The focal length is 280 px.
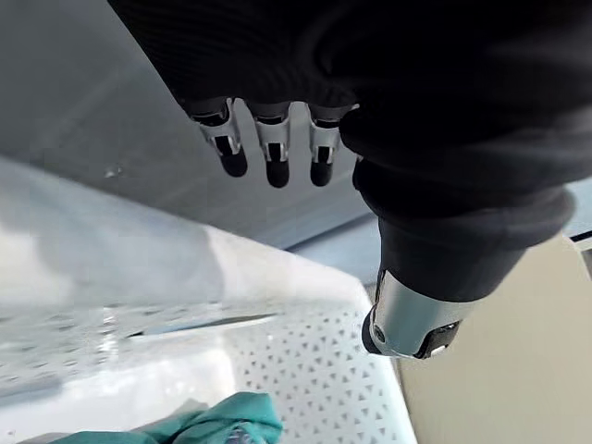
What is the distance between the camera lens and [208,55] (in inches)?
2.56

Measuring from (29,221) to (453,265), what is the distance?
3.57 inches

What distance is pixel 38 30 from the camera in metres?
0.116

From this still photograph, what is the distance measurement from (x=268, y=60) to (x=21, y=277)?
65 mm

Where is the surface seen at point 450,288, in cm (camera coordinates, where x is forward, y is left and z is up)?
(6.8, -3.6, -1.4)

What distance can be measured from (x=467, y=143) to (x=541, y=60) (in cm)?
1.2

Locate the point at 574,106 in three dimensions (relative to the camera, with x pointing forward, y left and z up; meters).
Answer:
(0.036, -0.036, 0.016)

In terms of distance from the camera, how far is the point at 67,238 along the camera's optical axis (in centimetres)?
6.5

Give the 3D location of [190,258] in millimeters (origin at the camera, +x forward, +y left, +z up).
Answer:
(97, 39, -10)

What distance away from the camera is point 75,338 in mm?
90

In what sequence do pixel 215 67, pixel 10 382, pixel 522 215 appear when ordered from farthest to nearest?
pixel 10 382 > pixel 215 67 > pixel 522 215

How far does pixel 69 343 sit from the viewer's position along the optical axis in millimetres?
91

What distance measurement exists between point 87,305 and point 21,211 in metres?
0.028

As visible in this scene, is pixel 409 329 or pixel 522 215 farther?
pixel 409 329

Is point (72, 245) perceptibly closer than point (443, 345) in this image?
Yes

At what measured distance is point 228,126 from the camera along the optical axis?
0.429 feet

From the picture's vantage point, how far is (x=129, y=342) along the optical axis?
0.124 metres

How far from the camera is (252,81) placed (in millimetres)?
71

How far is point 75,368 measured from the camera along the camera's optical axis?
0.131m

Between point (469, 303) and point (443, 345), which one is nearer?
point (469, 303)

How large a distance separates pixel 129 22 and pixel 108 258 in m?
0.057

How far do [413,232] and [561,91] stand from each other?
0.107 feet

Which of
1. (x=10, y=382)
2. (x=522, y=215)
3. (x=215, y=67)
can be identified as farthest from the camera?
(x=10, y=382)
